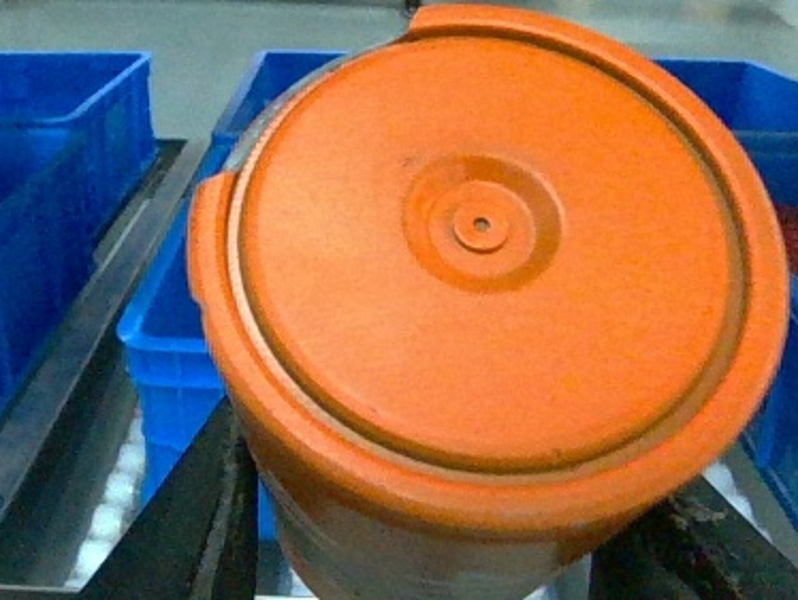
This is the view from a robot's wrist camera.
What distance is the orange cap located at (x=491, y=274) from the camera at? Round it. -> 6 cm.
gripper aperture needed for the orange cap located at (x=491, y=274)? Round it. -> 4 cm.
